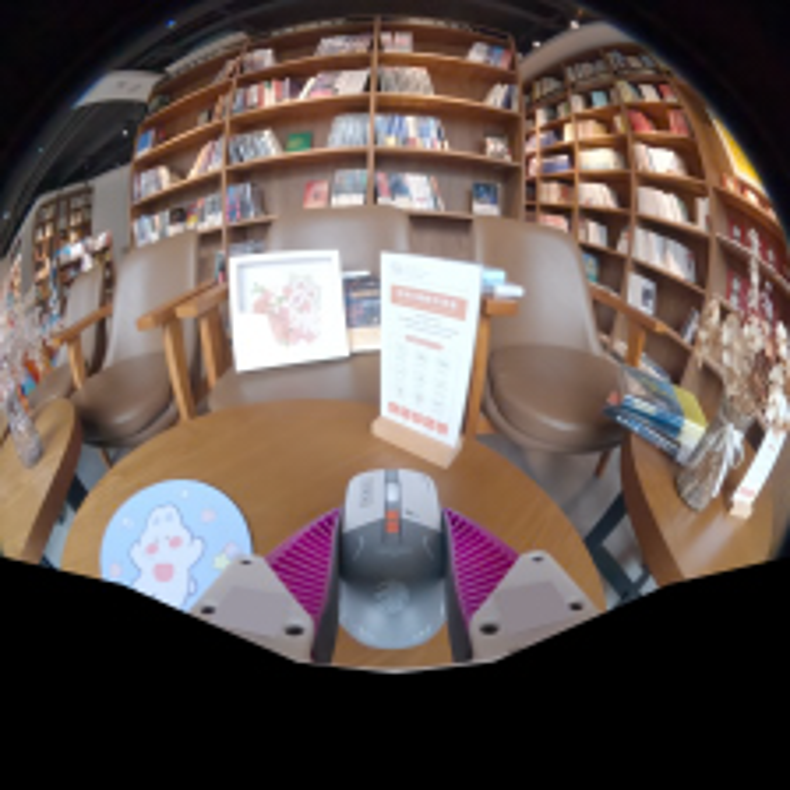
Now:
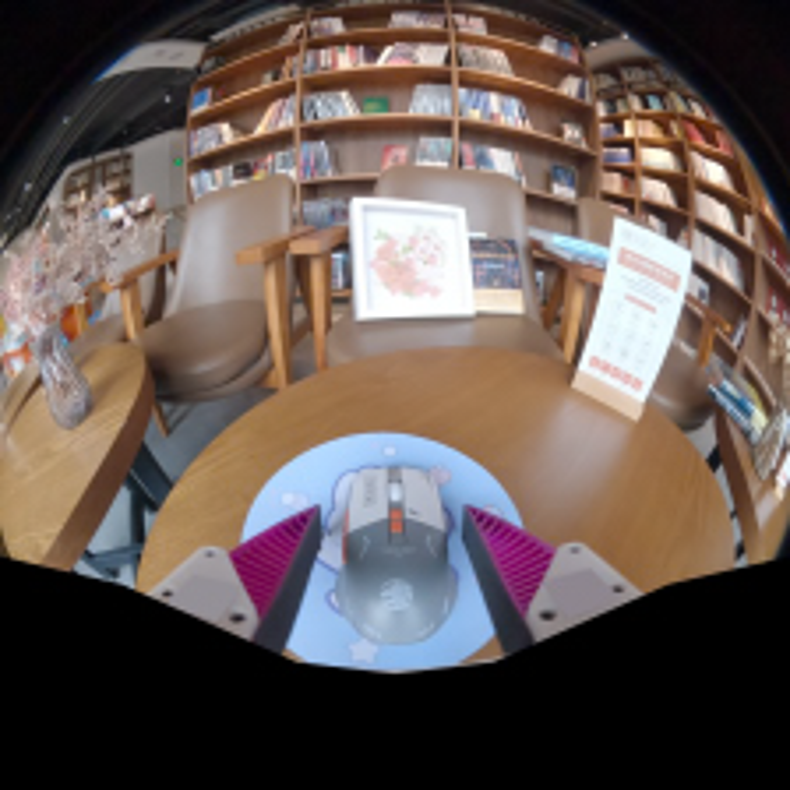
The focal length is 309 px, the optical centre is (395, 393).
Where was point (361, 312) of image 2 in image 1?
[239, 364]
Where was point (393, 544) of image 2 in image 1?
moved
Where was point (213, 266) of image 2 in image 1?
[138, 320]
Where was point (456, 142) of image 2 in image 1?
[371, 173]
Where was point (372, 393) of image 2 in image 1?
[192, 448]
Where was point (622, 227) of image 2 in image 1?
[393, 262]
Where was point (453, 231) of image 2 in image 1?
[327, 274]
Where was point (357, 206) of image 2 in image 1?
[233, 265]
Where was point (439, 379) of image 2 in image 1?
[245, 434]
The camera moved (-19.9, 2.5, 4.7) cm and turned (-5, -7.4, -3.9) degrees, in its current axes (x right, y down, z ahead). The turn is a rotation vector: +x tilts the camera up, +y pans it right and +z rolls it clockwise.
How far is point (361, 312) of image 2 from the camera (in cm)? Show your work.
In image 1: (239, 364)
Lens distortion: too large to triangulate
Depth by eye ≈ 65.5 cm
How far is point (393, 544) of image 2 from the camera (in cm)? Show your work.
In image 1: it moved, so can't triangulate
Depth by eye ≈ 15.0 cm
